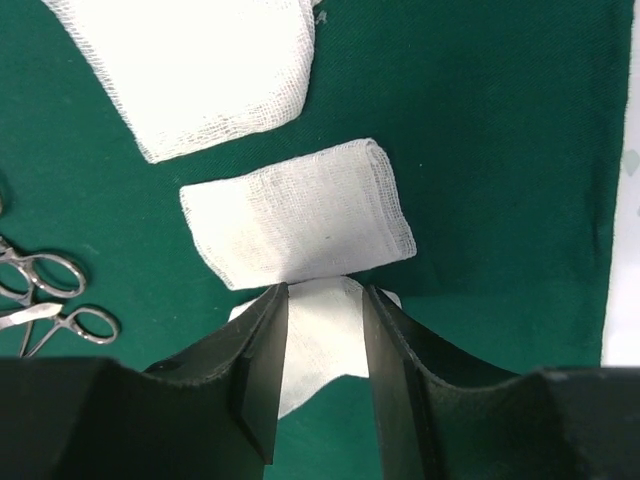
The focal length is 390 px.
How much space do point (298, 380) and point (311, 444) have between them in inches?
3.38

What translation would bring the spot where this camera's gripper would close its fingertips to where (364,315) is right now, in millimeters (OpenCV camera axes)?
(15, 9, 3)

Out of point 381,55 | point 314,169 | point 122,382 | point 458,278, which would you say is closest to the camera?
point 122,382

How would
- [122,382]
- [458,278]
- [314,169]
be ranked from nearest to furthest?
[122,382], [314,169], [458,278]

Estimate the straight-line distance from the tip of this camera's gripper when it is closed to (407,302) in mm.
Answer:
33

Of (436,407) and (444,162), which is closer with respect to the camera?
(436,407)

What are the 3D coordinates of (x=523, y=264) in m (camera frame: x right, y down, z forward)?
(0.067, 0.006, 0.135)

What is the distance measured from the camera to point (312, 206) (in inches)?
5.13

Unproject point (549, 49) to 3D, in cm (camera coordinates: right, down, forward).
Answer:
(5.4, -4.8, 9.5)

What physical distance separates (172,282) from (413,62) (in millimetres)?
125

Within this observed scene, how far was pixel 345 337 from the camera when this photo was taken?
0.537ft

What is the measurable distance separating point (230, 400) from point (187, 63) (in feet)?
0.29

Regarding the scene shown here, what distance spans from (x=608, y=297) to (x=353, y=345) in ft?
0.32

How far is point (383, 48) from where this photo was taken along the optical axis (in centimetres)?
10.0

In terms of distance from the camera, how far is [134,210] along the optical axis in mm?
144

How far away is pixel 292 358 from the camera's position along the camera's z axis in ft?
0.56

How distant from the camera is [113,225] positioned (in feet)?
0.49

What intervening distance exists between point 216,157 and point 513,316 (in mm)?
122

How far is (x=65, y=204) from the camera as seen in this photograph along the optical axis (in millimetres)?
147

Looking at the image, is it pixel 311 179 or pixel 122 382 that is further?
pixel 311 179

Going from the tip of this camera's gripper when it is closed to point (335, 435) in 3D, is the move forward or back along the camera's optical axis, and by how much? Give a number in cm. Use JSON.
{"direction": "forward", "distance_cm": 7.4}

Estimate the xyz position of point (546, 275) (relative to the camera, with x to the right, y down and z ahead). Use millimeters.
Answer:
(76, 10, 136)

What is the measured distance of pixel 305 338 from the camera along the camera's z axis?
0.546ft

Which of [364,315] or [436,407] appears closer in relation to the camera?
[436,407]

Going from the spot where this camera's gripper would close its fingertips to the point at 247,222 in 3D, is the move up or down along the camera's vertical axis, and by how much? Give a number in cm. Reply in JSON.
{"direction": "up", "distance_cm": 2.6}

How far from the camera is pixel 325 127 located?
115mm

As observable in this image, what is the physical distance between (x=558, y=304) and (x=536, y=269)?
0.066 feet
